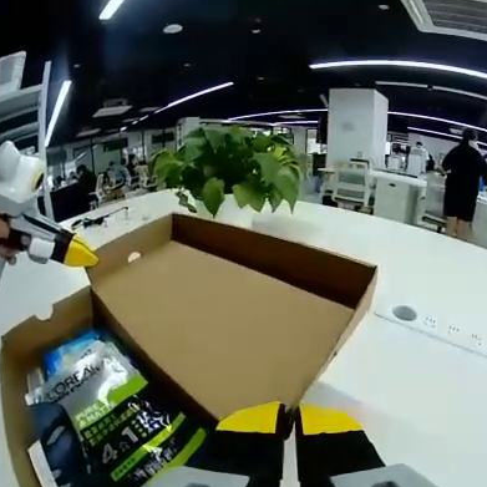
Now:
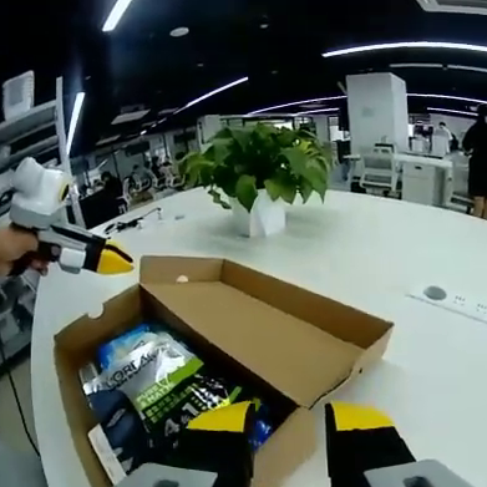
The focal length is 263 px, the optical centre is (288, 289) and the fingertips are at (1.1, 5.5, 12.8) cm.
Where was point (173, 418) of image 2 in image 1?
[112, 443]
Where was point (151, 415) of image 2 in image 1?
[90, 437]
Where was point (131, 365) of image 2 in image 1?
[73, 377]
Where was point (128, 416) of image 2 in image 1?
[67, 435]
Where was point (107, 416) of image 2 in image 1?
[47, 433]
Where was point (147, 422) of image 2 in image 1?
[85, 445]
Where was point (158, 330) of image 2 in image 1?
[107, 339]
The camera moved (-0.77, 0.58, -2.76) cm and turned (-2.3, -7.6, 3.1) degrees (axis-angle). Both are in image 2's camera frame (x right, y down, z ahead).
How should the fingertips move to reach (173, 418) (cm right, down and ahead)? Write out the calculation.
Match in image 1: (112, 443)
Lens distortion: too large to triangulate
Estimated depth: about 17.3 cm
Right of the camera: about -8.9 cm
Down from the camera: about 10.0 cm
From the fingertips = (right, down, depth) - fingertips = (-8.9, 10.0, 17.3) - (1.1, 5.5, 12.8) = (-10.0, 4.5, 4.5) cm
Between the fingers? no
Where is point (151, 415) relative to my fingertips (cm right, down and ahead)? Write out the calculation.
Match in image 1: (90, 437)
Lens distortion: too large to triangulate
Estimated depth: about 17.5 cm
Right of the camera: about -11.1 cm
Down from the camera: about 10.2 cm
From the fingertips = (right, down, depth) - fingertips = (-11.1, 10.2, 17.5) - (1.1, 5.5, 12.8) = (-12.2, 4.7, 4.7) cm
Between the fingers? no
